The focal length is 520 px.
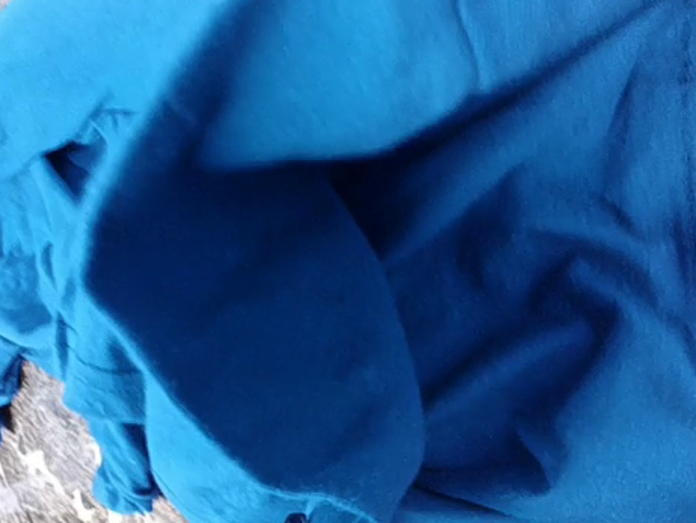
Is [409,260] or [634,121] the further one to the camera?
[409,260]

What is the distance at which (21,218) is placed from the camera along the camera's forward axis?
9.93 inches

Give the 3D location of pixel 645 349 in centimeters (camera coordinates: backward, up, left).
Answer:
(-9.3, -1.8, -6.1)

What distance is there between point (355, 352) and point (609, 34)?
0.08m

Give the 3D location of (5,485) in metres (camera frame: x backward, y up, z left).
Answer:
(-0.327, -0.183, 0.275)

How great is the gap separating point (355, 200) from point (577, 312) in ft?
0.18

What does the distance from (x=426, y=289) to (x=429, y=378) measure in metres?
0.02

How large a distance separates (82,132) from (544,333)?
0.19m

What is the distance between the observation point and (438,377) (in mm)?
114

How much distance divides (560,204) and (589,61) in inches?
1.22

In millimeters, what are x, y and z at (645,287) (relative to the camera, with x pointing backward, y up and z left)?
(-96, -5, -62)

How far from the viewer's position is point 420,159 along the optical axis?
0.11 metres

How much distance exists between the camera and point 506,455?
10.7cm

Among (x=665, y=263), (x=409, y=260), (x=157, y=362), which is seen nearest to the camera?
(x=157, y=362)

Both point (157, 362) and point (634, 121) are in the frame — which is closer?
point (157, 362)

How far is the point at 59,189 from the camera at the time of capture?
0.624ft

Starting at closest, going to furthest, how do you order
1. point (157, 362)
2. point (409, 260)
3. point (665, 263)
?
point (157, 362) → point (665, 263) → point (409, 260)

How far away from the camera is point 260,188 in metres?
0.10

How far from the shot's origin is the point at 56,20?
0.478 ft

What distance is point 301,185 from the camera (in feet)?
0.34

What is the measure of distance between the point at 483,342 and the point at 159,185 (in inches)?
2.95

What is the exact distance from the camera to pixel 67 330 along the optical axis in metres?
0.16
